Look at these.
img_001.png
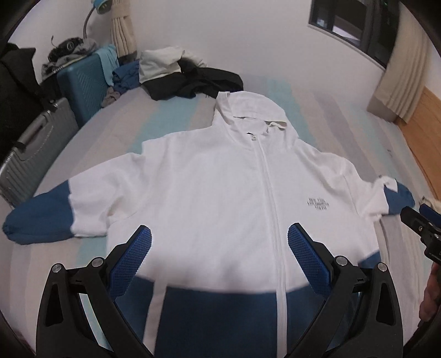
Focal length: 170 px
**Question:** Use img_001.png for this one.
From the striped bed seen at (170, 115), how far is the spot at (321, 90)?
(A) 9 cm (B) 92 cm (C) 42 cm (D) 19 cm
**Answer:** (B)

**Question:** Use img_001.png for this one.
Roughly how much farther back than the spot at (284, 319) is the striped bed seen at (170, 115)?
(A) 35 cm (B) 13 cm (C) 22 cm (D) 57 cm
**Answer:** (A)

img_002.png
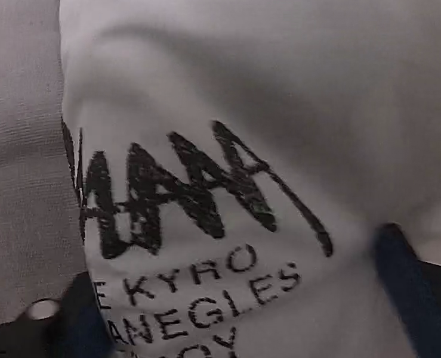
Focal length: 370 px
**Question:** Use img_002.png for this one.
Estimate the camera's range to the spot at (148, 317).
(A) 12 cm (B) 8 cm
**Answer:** (B)

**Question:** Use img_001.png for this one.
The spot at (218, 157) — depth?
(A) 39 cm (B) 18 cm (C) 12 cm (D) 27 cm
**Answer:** (A)

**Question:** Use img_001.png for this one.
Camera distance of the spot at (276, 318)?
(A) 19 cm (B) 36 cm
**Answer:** (A)

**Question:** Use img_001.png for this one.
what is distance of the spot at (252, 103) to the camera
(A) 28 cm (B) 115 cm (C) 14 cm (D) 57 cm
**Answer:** (D)

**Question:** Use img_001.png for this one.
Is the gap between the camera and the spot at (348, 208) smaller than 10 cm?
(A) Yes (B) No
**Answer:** (B)

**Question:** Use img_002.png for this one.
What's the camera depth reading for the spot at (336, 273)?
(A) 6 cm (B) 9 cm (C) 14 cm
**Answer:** (B)

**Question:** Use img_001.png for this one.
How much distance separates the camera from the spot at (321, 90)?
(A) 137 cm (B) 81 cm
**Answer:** (B)

